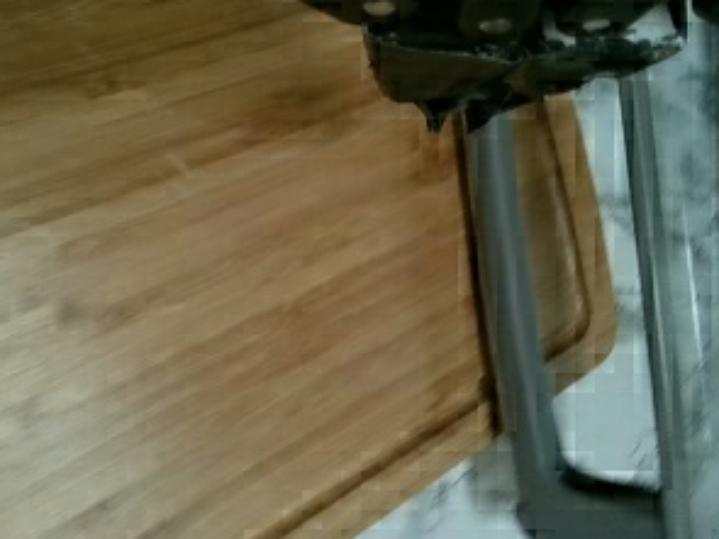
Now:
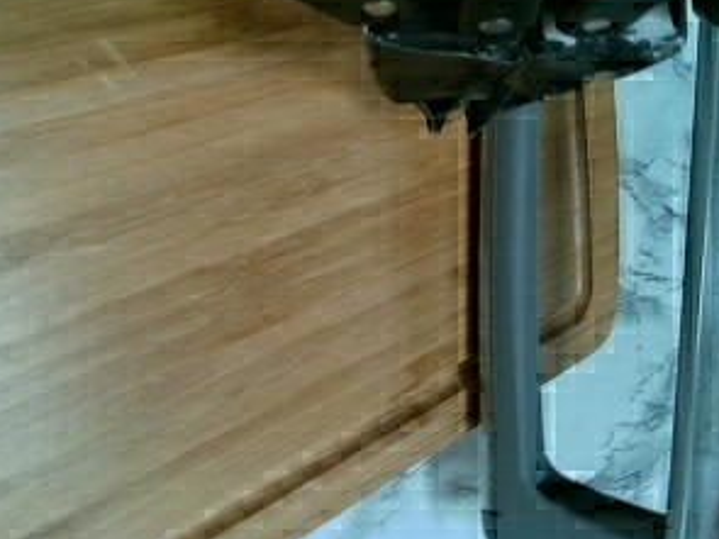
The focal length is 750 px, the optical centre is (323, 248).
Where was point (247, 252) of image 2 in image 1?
[290, 300]
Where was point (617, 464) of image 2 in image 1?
[652, 466]
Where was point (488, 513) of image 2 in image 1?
[520, 507]
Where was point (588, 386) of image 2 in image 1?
[606, 397]
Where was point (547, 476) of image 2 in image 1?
[566, 472]
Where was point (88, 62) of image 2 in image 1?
[162, 172]
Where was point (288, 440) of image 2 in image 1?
[340, 450]
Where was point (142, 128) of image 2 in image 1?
[203, 214]
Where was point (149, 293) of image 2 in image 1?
[219, 338]
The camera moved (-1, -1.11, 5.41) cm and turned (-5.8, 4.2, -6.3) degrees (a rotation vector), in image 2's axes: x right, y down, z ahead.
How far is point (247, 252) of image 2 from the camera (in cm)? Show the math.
Same point in image 1: (290, 300)
Lens distortion: small
Corrected for the turn = (290, 300) rotated by (5.8, -4.2, 6.3) degrees = (233, 217)
Disparity in y = 217 - 252 = -35 px
Pixels from centre = 217 - 248 = -31 px
Depth = (focal length · move down - pixels from centre · move ahead) / disparity = (750 · (-1.11) - (-31) · 5.41) / (-35) = (-832.5 - (-167.71)) / (-35) = -664.79 / (-35) = 19.0 cm
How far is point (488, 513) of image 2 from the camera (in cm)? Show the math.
Same point in image 1: (520, 507)
Lens distortion: small
Corrected for the turn = (520, 507) rotated by (5.8, -4.2, 6.3) degrees = (433, 438)
Disparity in y = 438 - 513 = -75 px
Pixels from centre = 438 - 248 = 190 px
Depth = (focal length · move down - pixels from centre · move ahead) / disparity = (750 · (-1.11) - 190 · 5.41) / (-75) = (-832.5 - 1027.9) / (-75) = -1860.4 / (-75) = 24.8 cm
